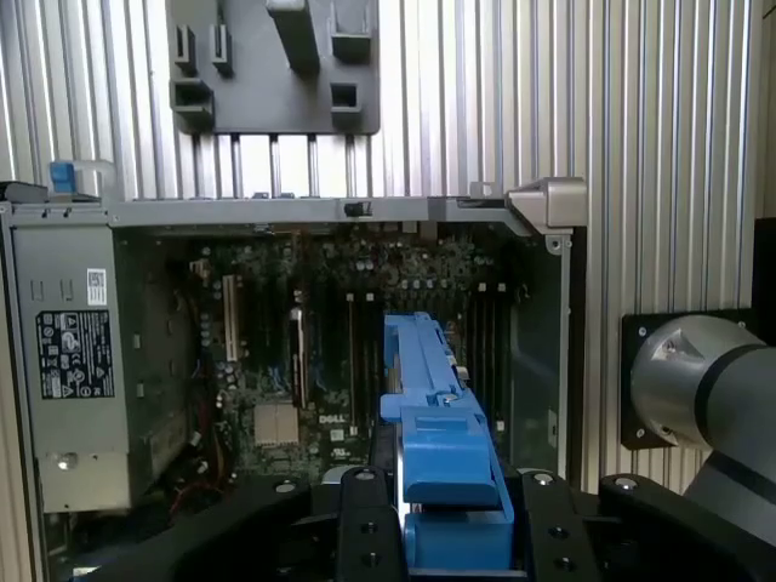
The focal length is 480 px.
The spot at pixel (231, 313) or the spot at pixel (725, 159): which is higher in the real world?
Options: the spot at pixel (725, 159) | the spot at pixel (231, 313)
the spot at pixel (231, 313)
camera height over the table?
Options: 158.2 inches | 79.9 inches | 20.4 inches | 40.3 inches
20.4 inches
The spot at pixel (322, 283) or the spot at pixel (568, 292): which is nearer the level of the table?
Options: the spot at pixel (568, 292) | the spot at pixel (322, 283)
the spot at pixel (322, 283)
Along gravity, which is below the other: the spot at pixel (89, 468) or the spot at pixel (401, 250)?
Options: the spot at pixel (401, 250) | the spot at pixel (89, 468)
the spot at pixel (401, 250)
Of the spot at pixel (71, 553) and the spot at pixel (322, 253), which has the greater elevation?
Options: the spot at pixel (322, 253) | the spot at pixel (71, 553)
the spot at pixel (71, 553)
